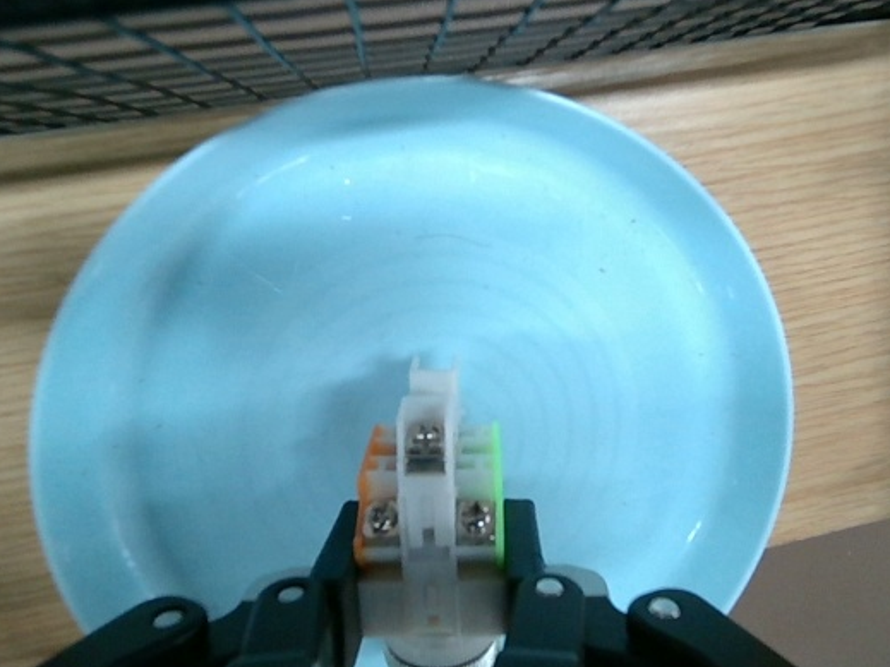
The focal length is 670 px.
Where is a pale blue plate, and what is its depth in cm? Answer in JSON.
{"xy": [378, 225], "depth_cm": 17.6}
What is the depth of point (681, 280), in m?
0.192
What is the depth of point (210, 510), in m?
0.183
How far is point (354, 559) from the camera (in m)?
0.135
